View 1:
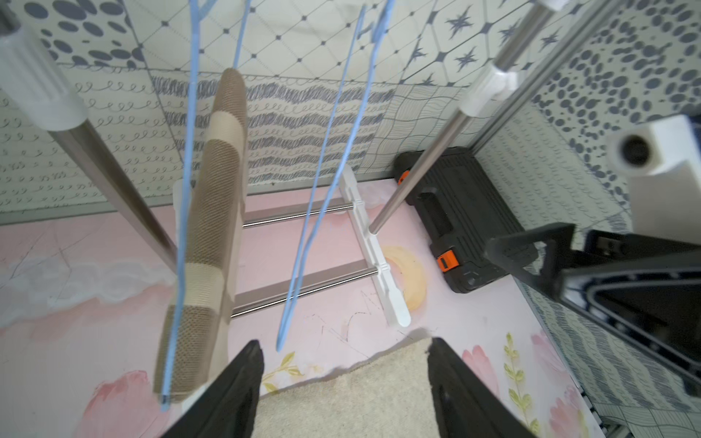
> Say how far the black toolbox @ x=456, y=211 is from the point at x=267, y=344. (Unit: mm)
519 millimeters
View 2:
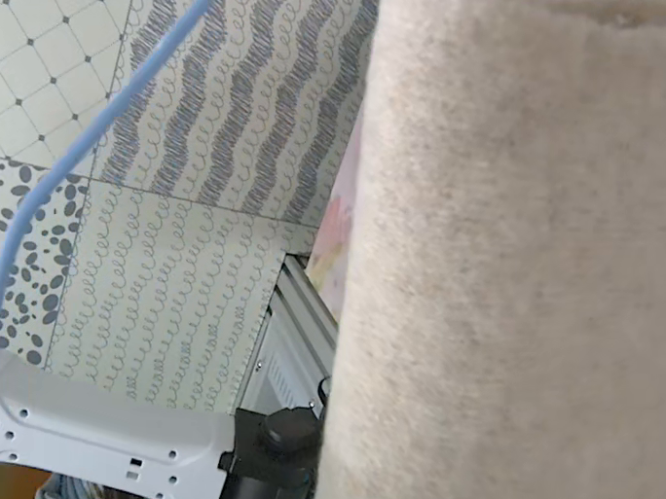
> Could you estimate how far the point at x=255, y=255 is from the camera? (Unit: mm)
816 millimeters
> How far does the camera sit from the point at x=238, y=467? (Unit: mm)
488 millimeters
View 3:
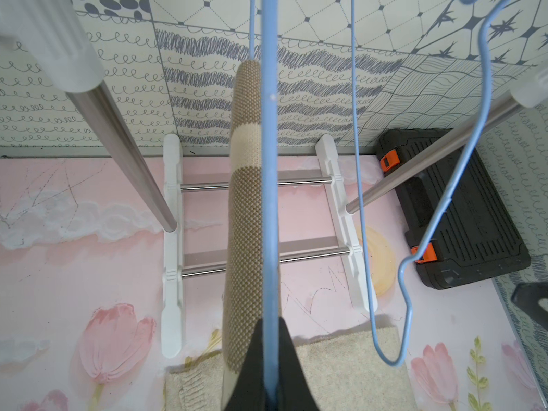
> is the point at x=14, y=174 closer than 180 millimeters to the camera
Nope
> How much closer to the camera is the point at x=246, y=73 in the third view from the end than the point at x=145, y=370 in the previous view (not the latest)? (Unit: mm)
451 millimeters
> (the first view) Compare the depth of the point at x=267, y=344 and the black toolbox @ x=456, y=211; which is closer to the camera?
The point at x=267, y=344
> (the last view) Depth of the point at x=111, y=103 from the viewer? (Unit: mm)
155 millimeters
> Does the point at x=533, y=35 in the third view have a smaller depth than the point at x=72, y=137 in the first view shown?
Nope
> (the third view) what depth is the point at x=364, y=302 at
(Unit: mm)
464 millimeters
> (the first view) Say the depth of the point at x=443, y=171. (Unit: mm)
700 millimeters
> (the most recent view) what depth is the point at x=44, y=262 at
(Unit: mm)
398 millimeters
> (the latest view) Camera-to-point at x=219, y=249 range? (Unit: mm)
473 millimeters
